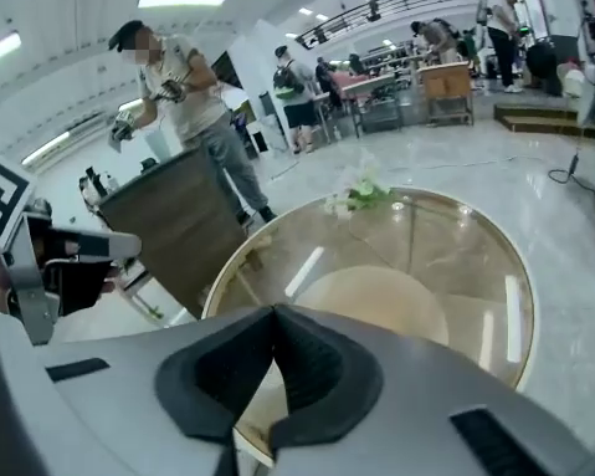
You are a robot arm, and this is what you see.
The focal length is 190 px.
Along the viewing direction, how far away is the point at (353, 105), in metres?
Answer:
2.39
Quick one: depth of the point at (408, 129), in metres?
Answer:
2.15
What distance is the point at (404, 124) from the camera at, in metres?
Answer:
2.30
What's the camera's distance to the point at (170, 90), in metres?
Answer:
0.58
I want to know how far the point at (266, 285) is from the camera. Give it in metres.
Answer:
0.54
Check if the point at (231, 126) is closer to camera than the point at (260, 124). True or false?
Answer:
true
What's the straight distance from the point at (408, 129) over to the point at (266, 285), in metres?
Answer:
2.77
